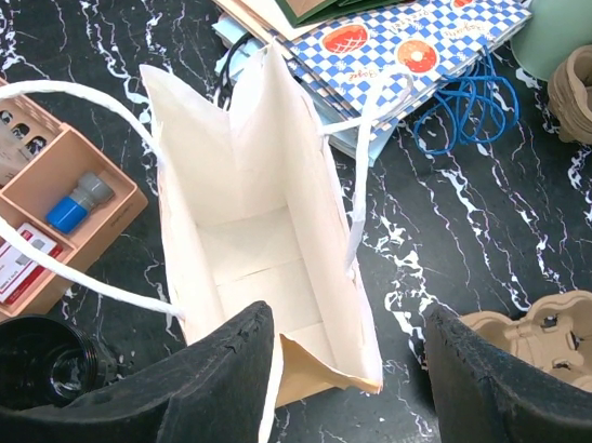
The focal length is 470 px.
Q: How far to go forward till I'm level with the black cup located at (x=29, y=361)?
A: about 4.1 inches
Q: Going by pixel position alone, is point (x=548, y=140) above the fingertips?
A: yes
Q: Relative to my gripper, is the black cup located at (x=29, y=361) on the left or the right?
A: left
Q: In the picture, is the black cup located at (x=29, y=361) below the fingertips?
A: yes
